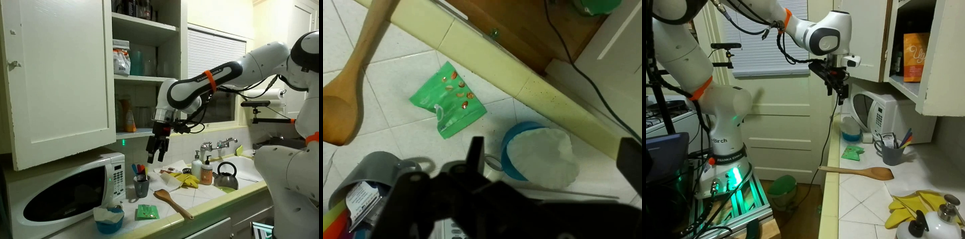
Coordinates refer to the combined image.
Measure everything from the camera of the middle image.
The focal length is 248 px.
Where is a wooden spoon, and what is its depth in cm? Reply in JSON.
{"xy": [334, 111], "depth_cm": 36.4}
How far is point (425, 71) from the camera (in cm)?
38.3
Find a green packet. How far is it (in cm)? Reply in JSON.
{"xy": [449, 102], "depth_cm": 39.7}
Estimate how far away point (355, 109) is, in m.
0.371
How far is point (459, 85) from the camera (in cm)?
39.2
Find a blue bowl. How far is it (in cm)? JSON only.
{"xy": [505, 162], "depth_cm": 46.3}
